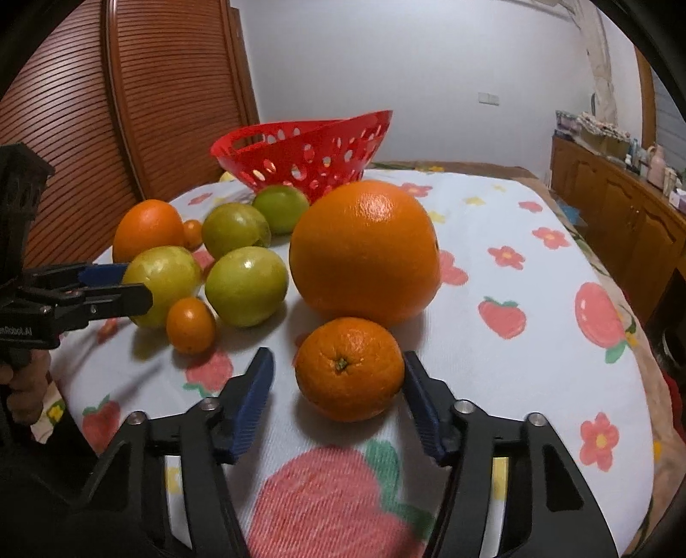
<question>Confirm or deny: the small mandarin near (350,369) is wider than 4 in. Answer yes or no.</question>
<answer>No</answer>
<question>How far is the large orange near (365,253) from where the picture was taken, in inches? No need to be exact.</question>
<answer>The camera is 4 in from the large orange near (365,253).</answer>
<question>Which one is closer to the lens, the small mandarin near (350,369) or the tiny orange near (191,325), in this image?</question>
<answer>It looks like the small mandarin is nearer.</answer>
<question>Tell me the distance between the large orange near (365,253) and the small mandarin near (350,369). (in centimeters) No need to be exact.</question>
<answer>They're about 5 cm apart.</answer>
